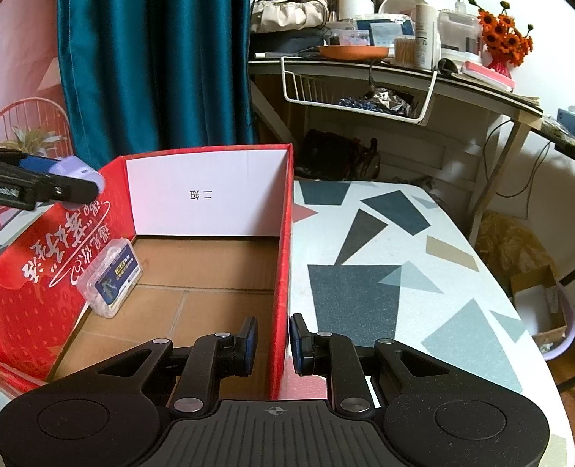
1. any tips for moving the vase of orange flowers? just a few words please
keep it upright, hold the vase
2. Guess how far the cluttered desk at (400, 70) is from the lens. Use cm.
Close to 46.4 cm.
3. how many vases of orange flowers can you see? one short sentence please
there is one vase of orange flowers.
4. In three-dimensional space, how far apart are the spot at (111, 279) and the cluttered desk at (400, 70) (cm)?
Looks like 58.8 cm.
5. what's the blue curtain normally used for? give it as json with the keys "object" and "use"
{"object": "blue curtain", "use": "covering a window to block light or give privacy"}
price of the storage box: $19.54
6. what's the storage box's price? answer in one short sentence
the storage box costs $19.54.
